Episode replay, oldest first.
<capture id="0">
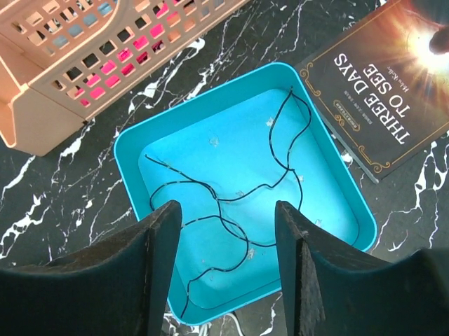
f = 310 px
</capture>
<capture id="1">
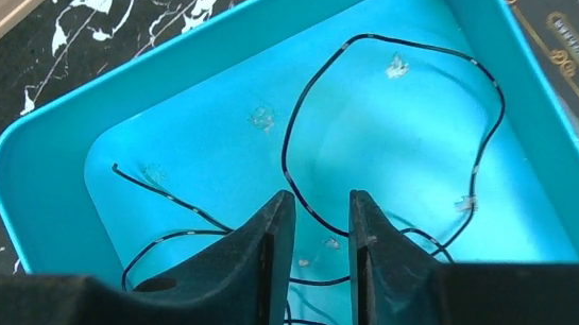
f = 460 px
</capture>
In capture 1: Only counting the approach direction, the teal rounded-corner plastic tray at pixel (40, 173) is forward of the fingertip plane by 2.3cm.
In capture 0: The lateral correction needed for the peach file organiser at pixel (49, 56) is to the left.
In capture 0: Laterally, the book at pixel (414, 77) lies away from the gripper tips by 18.8cm to the right.
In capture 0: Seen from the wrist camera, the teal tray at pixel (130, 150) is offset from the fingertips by 10.2cm to the left.
